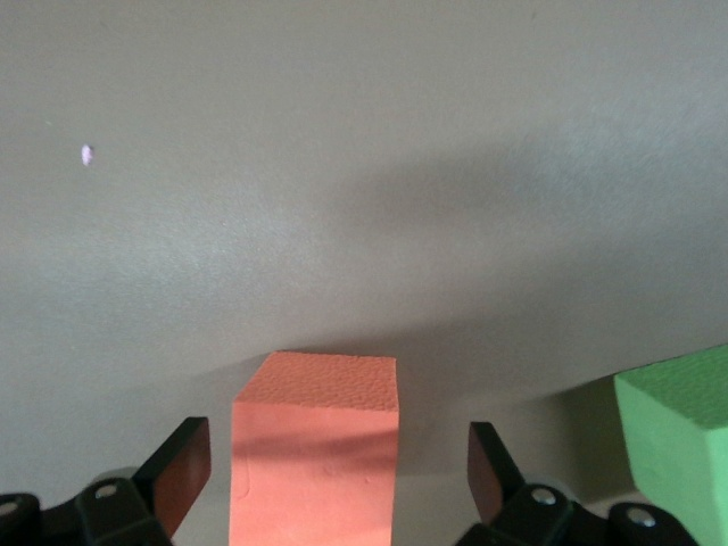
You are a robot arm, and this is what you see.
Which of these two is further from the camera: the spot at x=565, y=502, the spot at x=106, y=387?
The spot at x=106, y=387, it's more distant.

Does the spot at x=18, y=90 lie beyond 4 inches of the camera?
Yes.

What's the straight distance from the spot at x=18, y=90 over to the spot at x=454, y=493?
Roughly 10.9 inches.

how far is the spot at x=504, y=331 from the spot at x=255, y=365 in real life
Roughly 4.7 inches.

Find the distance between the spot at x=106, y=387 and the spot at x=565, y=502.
About 8.1 inches.

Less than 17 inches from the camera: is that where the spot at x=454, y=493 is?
Yes.

